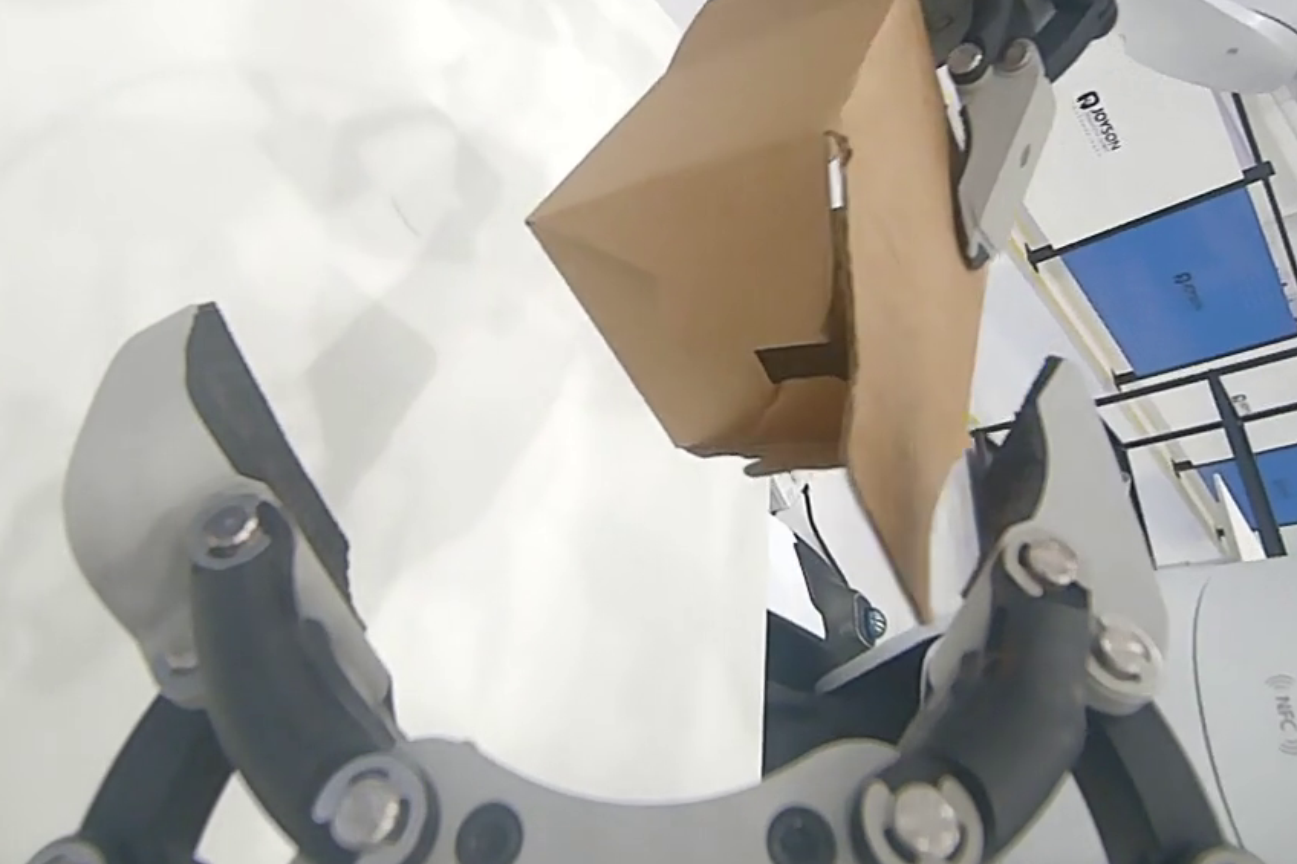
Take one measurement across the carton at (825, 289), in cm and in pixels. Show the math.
Physical size ≈ 8.7 cm
Edges: (610, 348), (962, 252)
Size in the image = √((962 - 610)² + (348 - 252)²) = 365 px
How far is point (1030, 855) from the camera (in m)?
0.41
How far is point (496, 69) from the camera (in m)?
0.42
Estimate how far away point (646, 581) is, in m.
0.38
